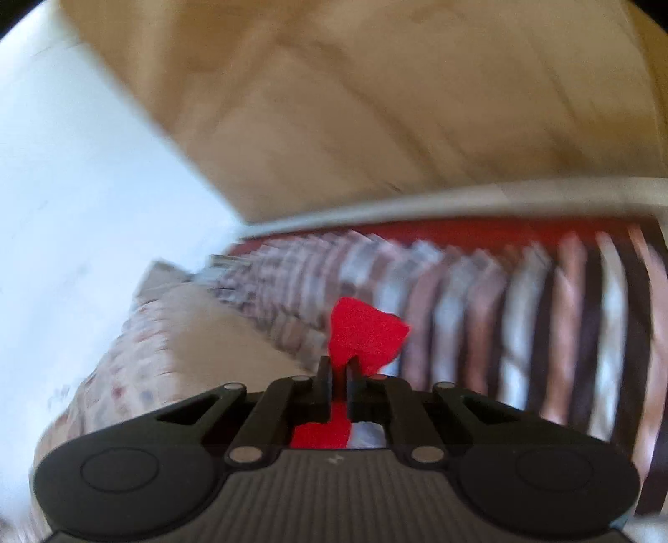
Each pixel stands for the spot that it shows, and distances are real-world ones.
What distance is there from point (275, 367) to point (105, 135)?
124.8cm

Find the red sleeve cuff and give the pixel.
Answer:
[365, 330]

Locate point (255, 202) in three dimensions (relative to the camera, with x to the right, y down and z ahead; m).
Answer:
(-0.298, -0.316, 1.067)

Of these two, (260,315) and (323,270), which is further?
(260,315)

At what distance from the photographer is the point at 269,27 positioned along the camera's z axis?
359mm

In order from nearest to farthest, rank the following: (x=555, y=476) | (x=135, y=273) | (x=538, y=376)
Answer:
(x=555, y=476), (x=538, y=376), (x=135, y=273)

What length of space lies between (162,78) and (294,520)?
1.021m

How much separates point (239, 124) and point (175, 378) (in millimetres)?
643

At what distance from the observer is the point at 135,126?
90.9 centimetres

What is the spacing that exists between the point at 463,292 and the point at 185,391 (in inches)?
10.30

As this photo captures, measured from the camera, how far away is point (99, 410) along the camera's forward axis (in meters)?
0.349

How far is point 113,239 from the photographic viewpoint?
0.940 metres

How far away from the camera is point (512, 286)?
15.4cm

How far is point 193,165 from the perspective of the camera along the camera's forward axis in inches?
41.98

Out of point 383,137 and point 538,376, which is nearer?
point 538,376

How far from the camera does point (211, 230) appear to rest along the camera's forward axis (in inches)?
45.17

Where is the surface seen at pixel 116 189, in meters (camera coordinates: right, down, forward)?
(-0.845, -0.383, 0.918)

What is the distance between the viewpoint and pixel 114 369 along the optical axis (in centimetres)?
39.0
